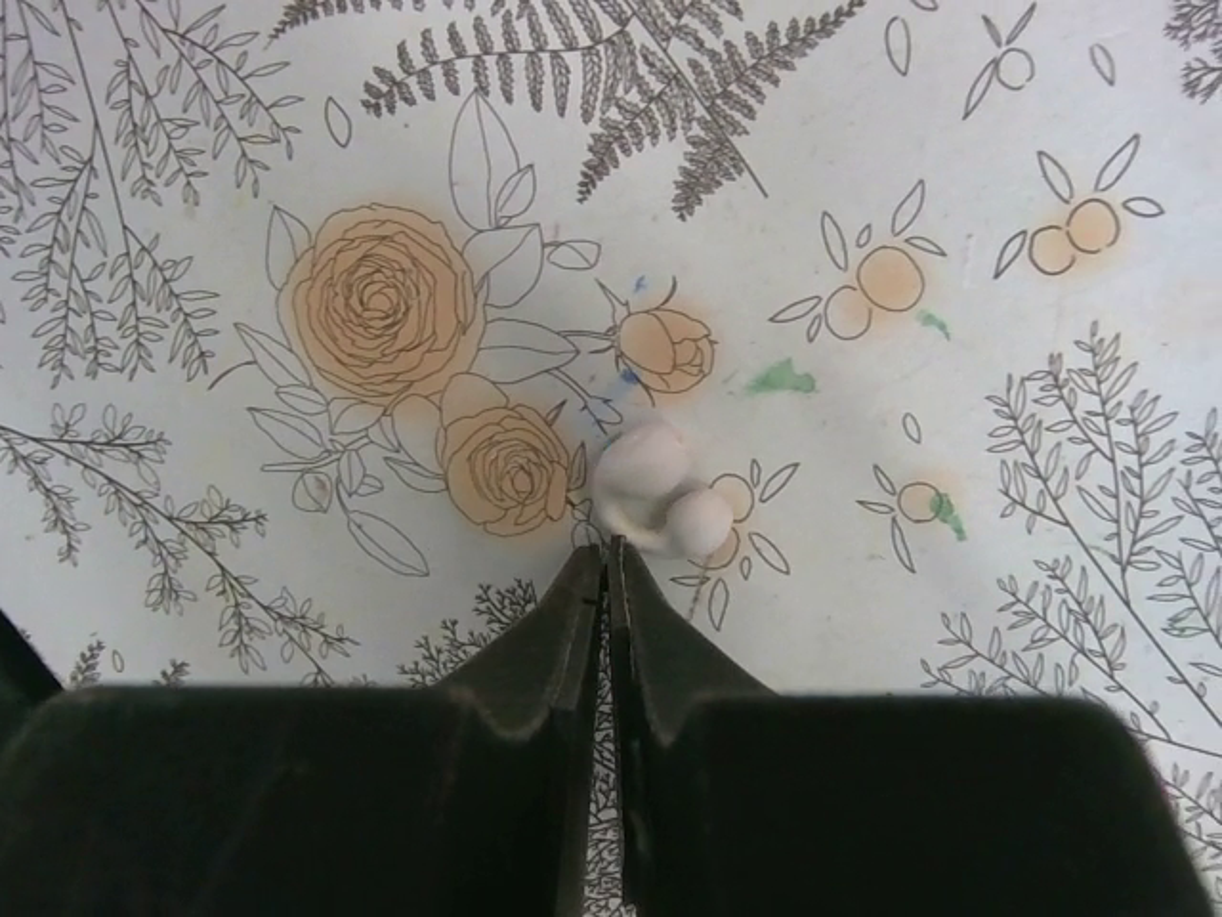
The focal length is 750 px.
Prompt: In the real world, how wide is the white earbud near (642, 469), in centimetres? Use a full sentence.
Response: Side to side, the width of the white earbud near (642, 469) is about 1.9 centimetres.

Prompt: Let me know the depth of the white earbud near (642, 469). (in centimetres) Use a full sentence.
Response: The white earbud near (642, 469) is at a depth of 14.6 centimetres.

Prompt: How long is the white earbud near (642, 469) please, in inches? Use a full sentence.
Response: Along its longest axis, the white earbud near (642, 469) measures 1.1 inches.

